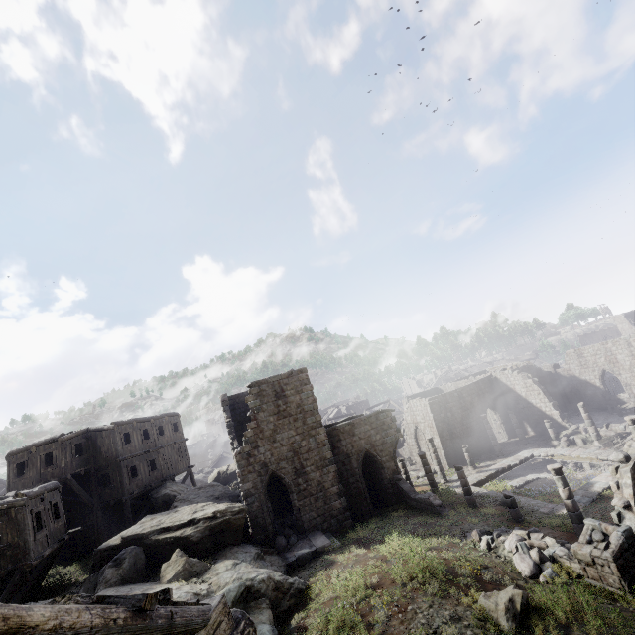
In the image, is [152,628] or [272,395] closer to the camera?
[152,628]

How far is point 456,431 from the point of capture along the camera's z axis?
3294 cm

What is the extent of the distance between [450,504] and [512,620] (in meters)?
13.4

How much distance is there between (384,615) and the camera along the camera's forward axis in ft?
33.5

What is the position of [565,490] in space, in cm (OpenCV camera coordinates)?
(1136, 795, 1457)

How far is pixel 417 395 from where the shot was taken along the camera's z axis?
144ft

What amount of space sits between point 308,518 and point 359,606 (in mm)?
8821

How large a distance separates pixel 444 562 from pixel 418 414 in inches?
897

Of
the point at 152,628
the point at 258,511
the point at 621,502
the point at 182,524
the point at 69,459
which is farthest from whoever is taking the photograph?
the point at 69,459

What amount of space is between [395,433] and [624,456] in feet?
43.4

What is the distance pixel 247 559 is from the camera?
50.9 ft

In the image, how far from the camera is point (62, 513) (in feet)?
61.4

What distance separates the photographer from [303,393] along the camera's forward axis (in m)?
21.8

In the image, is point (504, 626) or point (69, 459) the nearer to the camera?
point (504, 626)

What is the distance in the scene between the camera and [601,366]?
1380 inches

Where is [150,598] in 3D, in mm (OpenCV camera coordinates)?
(-1618, 2722, 3072)

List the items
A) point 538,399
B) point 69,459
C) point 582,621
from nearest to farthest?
point 582,621
point 69,459
point 538,399

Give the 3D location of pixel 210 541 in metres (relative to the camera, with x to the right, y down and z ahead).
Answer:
(-5.58, 11.72, 16.62)

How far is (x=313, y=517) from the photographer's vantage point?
1961 centimetres

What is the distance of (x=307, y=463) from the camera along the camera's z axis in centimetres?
2050

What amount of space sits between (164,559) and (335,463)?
11.0 m

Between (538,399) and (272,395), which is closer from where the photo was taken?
(272,395)

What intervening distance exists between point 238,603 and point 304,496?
28.6 feet
